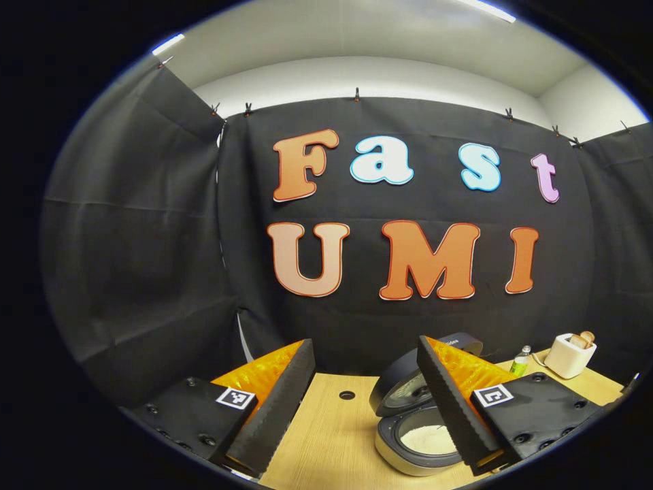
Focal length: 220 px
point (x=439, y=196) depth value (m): 0.710
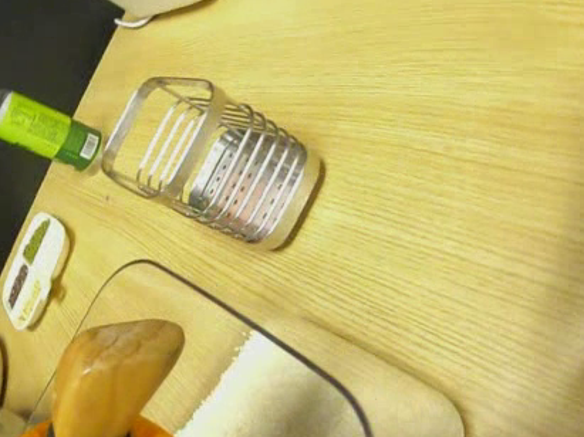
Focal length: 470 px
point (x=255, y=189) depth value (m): 0.258
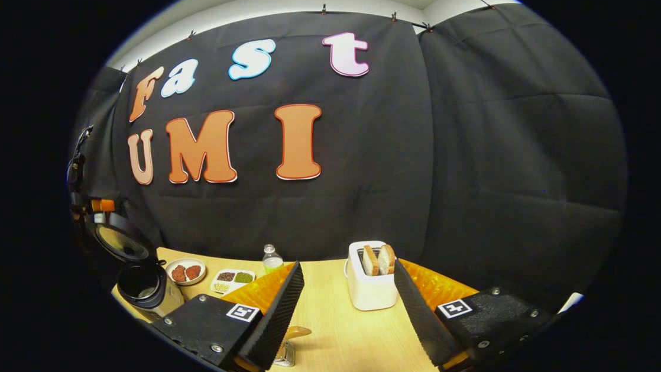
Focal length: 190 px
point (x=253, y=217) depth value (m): 0.710
